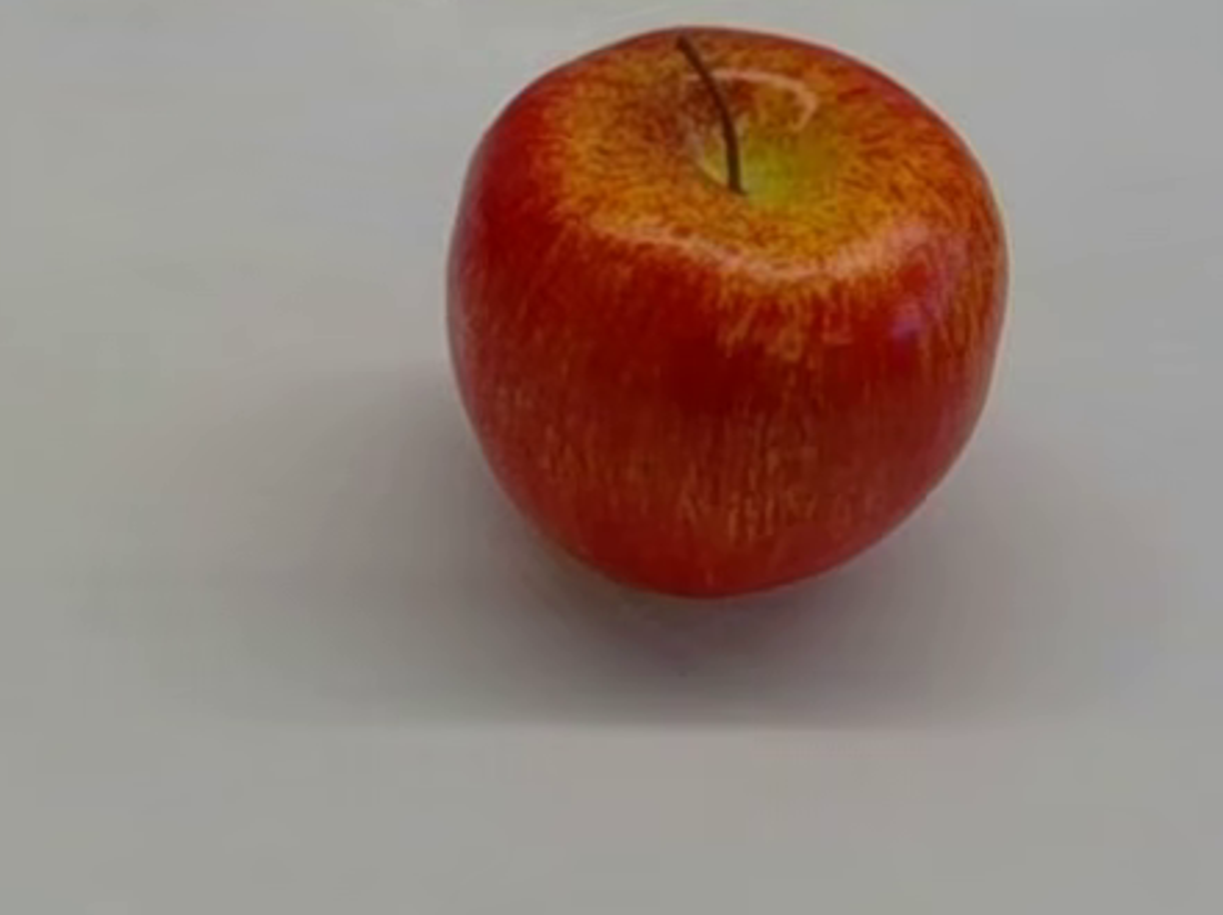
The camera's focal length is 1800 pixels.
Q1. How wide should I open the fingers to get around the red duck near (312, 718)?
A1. I don't see the red duck anywhere in the frame.

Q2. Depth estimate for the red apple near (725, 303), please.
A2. Approximately 0.237 m.

